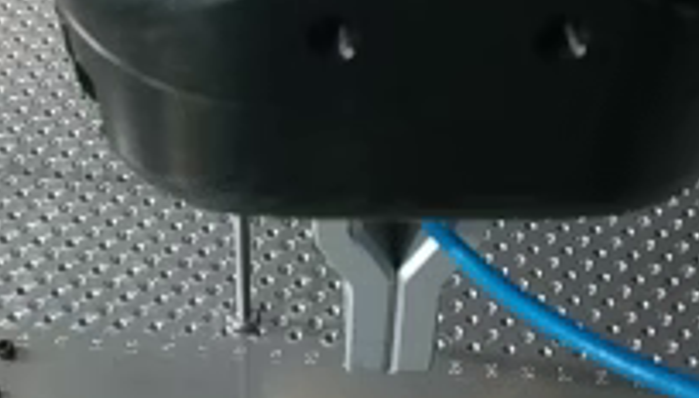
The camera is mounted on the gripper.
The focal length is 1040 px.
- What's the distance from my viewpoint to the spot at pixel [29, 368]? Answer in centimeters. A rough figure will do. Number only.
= 55
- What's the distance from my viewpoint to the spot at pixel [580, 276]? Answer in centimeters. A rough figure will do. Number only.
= 63
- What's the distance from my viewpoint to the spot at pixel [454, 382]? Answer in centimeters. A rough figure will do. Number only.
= 57
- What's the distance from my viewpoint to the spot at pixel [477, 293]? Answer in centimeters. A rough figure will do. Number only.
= 62
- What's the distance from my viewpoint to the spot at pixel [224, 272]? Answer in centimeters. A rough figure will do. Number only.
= 61
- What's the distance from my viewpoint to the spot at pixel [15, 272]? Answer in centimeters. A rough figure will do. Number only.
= 60
